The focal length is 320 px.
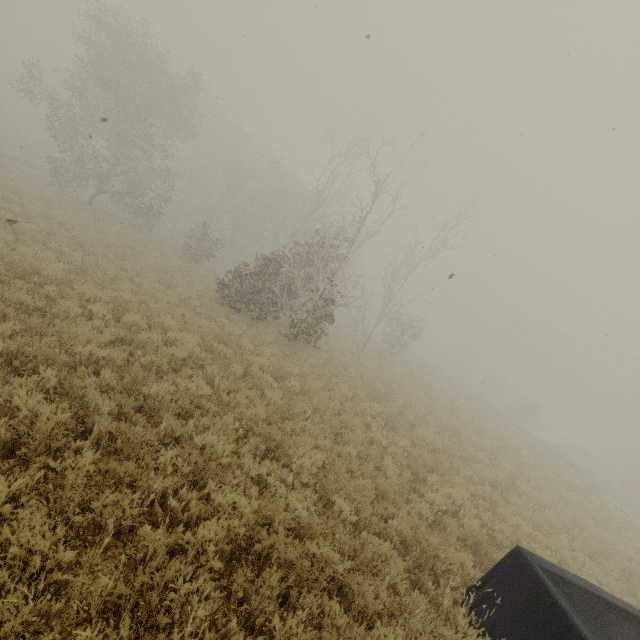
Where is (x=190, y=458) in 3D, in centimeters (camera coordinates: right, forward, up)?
(-197, 488, -211)

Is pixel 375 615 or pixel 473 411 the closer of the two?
pixel 375 615

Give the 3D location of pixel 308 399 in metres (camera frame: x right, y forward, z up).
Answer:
(-0.35, 9.86, -2.45)

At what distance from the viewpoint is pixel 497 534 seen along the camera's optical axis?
7457 millimetres

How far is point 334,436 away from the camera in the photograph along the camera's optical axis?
27.8ft

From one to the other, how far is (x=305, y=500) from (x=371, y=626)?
6.21ft

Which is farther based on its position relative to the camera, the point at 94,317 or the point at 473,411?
the point at 473,411

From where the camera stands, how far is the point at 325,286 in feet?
50.4

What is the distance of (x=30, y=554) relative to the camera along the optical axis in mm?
3109

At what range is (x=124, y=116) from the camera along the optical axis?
22.1m

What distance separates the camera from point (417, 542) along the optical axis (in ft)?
19.6

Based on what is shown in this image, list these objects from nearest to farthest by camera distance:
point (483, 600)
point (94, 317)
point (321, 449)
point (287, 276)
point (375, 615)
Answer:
point (375, 615) < point (483, 600) < point (321, 449) < point (94, 317) < point (287, 276)

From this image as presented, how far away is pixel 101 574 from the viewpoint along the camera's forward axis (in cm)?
331

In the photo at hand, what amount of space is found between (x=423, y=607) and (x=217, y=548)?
9.31ft

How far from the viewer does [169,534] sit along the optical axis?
4.12 m

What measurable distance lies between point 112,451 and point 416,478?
7.17m

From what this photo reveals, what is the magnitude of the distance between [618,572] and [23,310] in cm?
1653

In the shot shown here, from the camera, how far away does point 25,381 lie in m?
4.92

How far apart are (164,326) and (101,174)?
63.8 feet

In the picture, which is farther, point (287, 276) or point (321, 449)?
point (287, 276)

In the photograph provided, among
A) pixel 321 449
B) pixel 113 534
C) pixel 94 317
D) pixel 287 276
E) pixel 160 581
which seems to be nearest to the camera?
pixel 160 581

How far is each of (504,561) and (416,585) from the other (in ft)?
4.79
